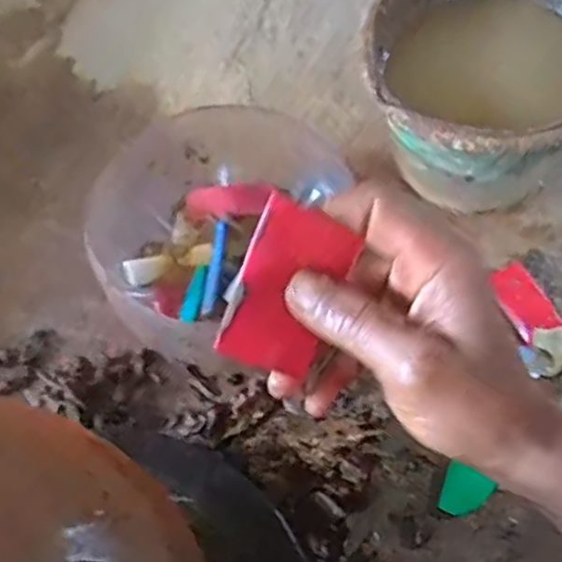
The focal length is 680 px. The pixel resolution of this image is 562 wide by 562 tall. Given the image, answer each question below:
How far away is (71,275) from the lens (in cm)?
75.4

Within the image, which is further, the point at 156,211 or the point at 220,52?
the point at 220,52

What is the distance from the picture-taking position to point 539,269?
708 mm

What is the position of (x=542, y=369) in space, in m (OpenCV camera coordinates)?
(0.254, 0.086, 0.647)

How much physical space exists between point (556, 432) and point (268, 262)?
0.144 m

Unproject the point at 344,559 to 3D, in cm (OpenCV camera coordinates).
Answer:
(5.5, 24.2, 56.7)

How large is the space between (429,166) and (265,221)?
428mm

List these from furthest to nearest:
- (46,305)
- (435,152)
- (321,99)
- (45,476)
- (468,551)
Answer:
1. (321,99)
2. (46,305)
3. (435,152)
4. (468,551)
5. (45,476)

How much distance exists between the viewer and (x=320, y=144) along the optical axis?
0.676 metres

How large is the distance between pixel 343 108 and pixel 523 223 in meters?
0.259

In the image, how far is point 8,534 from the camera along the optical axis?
0.246 m

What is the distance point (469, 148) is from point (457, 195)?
0.129 m

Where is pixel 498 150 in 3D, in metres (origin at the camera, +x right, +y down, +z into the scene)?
(0.186, -0.110, 0.593)

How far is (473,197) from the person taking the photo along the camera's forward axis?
717 millimetres

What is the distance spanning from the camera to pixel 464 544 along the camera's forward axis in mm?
569

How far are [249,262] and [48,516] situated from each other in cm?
13.0

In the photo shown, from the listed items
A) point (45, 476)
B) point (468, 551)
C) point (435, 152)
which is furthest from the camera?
point (435, 152)

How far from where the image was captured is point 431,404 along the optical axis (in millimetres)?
265

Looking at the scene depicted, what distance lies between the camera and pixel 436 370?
259 millimetres

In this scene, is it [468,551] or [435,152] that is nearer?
[468,551]

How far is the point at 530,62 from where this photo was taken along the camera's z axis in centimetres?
77.9

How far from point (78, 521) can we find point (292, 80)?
0.711 metres

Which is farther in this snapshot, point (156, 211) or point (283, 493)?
point (156, 211)
